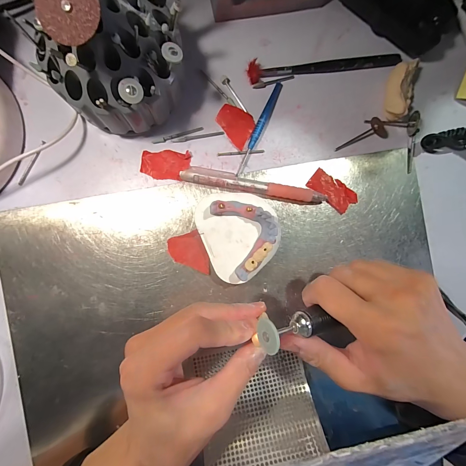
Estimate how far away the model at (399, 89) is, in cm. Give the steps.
Edges: (405, 61), (393, 120)
Actual size across the line of sight ≈ 5.7 cm
Size in the image = √((405 - 393)² + (120 - 61)²) = 60 px
Focal length ≈ 250 px
Depth = focal length · actual size / size in the image = 250 · 5.7 / 60 = 23.8 cm
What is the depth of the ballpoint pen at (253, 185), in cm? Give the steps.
Edges: (180, 171), (326, 200)
Actual size across the line of sight ≈ 13.8 cm
Size in the image = √((326 - 180)² + (200 - 171)²) = 149 px
Depth = focal length · actual size / size in the image = 250 · 13.8 / 149 = 23.2 cm
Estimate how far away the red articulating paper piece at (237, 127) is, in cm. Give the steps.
Edges: (215, 117), (250, 136)
Actual size across the line of sight ≈ 3.7 cm
Size in the image = √((250 - 215)² + (136 - 117)²) = 40 px
Depth = focal length · actual size / size in the image = 250 · 3.7 / 40 = 23.1 cm
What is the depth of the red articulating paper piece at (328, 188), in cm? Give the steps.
Edges: (316, 170), (357, 203)
Actual size across the line of sight ≈ 5.0 cm
Size in the image = √((357 - 316)² + (203 - 170)²) = 53 px
Depth = focal length · actual size / size in the image = 250 · 5.0 / 53 = 23.6 cm
